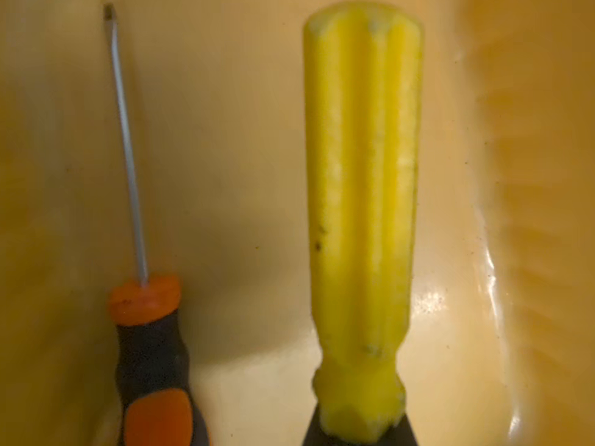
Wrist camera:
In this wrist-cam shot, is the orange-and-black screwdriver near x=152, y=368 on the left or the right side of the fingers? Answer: Left.
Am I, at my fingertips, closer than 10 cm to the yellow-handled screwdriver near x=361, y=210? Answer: Yes.
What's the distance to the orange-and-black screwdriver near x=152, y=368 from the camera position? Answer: 11.1 cm.
